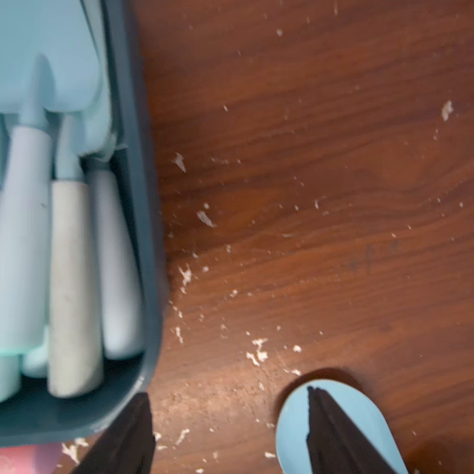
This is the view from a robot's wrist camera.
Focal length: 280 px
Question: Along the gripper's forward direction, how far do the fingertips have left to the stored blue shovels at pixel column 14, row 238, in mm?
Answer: 65 millimetres

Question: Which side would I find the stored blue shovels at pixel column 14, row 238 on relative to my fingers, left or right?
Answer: left

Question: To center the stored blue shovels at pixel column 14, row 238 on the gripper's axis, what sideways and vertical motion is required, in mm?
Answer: left by 104 millimetres, up by 29 millimetres

